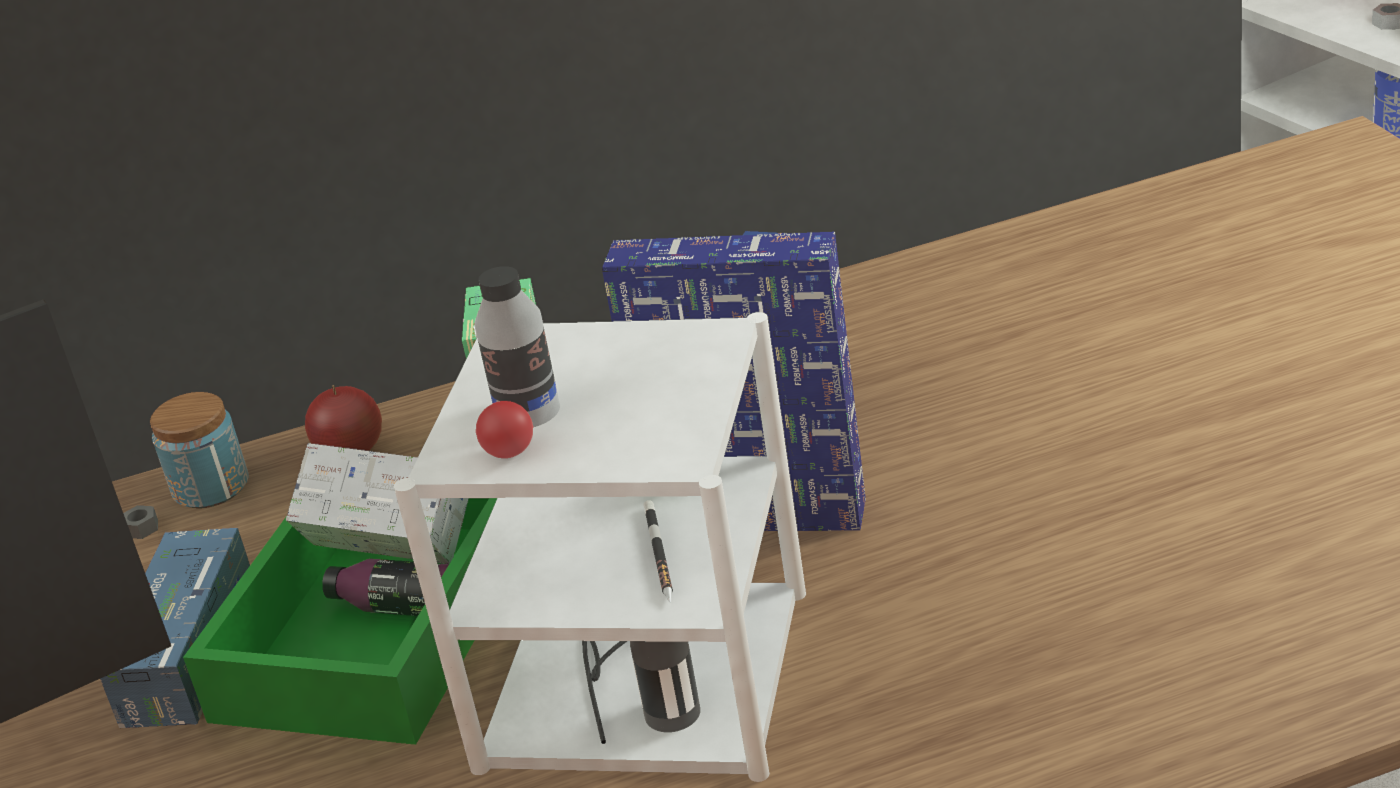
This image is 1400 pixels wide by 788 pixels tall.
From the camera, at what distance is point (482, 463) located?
150.0 cm

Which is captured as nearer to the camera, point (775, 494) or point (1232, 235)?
point (775, 494)

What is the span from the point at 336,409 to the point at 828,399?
1.779 ft

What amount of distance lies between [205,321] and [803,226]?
2.460 feet

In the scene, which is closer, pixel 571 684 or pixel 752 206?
pixel 571 684

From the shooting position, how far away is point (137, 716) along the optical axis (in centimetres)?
174.1

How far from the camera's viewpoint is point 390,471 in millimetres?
1776

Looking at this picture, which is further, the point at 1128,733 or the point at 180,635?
the point at 180,635

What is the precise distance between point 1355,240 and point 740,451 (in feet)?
2.549

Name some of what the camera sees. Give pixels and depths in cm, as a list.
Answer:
- nut (141,521): 198.8 cm

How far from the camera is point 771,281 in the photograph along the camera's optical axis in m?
1.709

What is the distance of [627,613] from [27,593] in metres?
0.454

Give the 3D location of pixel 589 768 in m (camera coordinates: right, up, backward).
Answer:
(-0.089, -0.303, -1.623)

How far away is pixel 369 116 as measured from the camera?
2.292 meters

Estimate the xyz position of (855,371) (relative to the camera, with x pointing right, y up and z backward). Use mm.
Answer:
(160, 23, -2070)

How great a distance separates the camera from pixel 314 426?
2025 millimetres

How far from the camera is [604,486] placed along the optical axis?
57.43 inches

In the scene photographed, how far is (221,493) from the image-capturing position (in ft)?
6.609
